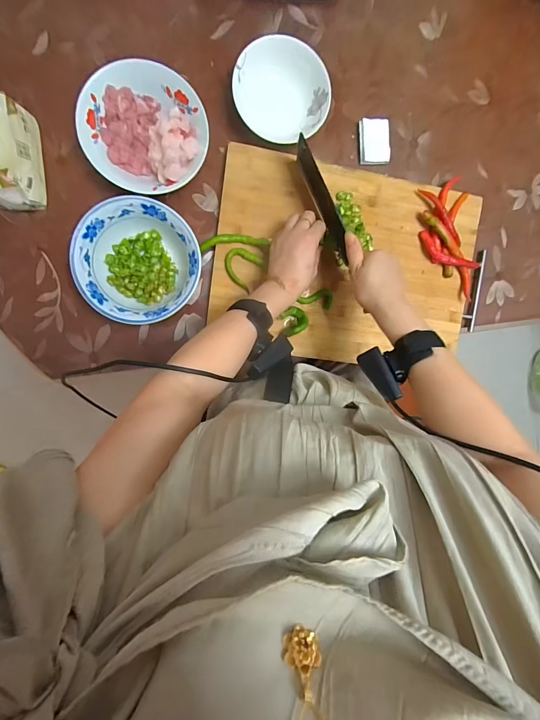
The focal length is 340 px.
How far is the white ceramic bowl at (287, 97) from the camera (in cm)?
52.3
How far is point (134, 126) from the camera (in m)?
0.473
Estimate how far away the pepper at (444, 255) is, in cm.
58.4
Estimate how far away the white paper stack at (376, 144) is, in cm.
56.5
